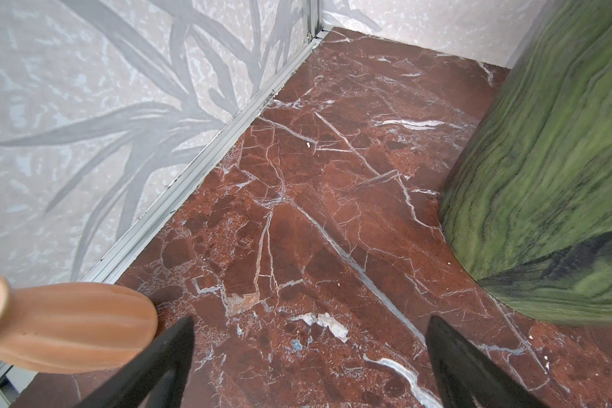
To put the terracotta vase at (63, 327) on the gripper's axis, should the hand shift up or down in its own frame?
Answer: down
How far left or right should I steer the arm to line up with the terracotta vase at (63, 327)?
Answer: 15.3 centimeters left
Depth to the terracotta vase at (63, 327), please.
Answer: roughly 14.6 centimeters
